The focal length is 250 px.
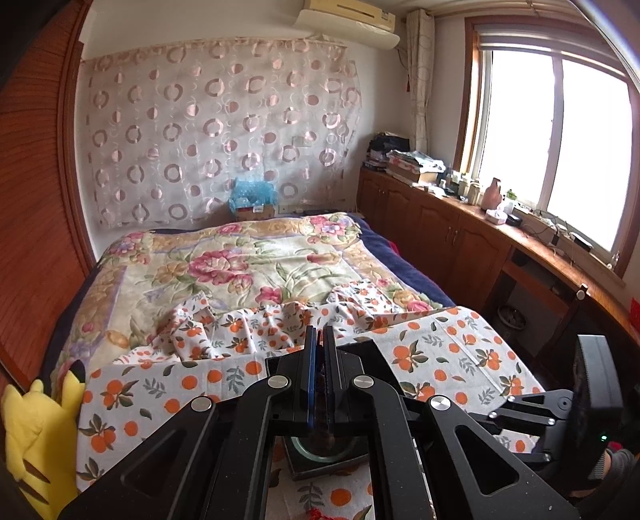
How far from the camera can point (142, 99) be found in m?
1.081

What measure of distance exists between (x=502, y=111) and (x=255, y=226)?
1940mm

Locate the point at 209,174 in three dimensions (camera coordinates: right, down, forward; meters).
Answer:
(-0.848, -0.754, 1.652)

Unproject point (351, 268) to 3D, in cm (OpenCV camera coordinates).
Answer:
(13.7, -1.6, 104.8)

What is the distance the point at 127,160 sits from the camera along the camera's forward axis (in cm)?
128.0

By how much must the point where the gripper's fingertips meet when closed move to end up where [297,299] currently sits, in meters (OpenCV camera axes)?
(-0.077, 0.057, 0.701)

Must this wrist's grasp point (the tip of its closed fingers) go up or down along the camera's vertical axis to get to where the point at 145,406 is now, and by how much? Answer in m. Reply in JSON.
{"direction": "down", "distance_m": 0.129}

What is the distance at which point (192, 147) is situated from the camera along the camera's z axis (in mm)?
1477

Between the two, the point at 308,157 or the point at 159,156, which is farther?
the point at 308,157

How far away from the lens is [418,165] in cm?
148.2

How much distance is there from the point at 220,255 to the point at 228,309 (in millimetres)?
379

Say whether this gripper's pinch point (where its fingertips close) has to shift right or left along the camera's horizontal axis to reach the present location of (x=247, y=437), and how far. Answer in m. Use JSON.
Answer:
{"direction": "left", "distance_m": 0.019}

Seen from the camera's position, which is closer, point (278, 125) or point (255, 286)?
point (255, 286)

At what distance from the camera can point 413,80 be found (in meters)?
1.498

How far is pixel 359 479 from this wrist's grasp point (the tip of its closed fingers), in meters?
0.188

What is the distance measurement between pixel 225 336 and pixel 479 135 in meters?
2.136

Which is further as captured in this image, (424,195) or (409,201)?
(409,201)

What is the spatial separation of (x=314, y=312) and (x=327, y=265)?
0.385 m

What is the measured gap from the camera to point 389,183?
71.42 inches

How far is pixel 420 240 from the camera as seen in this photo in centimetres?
162.5

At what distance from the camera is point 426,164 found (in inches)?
58.61

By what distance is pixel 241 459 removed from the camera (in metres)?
0.045

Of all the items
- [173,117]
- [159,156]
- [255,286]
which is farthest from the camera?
[159,156]

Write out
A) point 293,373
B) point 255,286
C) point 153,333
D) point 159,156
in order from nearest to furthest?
point 293,373, point 153,333, point 255,286, point 159,156

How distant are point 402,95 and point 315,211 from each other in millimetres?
1449

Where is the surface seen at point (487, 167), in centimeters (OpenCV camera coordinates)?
(132.3, -82.6, 147.7)

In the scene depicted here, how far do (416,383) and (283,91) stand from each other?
199.5cm
